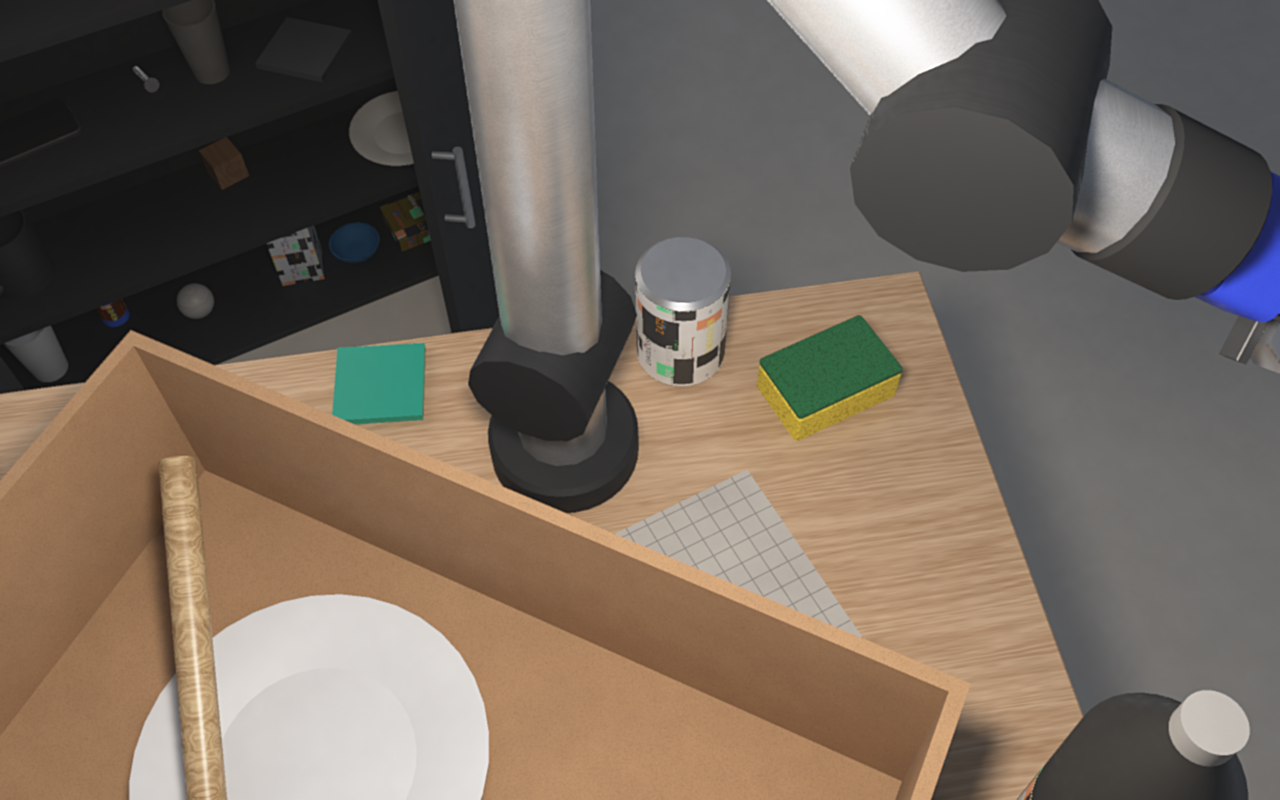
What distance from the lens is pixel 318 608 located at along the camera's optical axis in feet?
3.030

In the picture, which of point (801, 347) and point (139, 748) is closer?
point (139, 748)

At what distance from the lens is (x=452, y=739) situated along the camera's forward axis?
2.862 feet

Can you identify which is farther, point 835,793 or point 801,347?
point 801,347

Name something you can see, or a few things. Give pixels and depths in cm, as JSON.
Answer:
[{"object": "tile", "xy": [380, 383], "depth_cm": 104.8}]

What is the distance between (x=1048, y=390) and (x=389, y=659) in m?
1.375

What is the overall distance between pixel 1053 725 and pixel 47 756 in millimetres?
701

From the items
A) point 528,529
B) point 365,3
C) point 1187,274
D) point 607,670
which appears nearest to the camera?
point 1187,274

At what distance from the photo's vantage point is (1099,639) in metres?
1.760

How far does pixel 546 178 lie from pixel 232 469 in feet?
1.358

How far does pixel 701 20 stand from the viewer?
2.487m

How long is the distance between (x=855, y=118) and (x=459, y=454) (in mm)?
1528

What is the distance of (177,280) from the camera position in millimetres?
2113

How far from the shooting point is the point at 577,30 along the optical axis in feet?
2.110

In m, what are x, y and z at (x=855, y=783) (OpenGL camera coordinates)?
(0.147, -0.261, -0.865)

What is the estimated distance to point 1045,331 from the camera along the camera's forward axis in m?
2.057

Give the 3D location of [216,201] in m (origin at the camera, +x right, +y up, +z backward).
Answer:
(-0.640, 0.300, -1.918)

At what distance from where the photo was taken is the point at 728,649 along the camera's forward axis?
0.821m
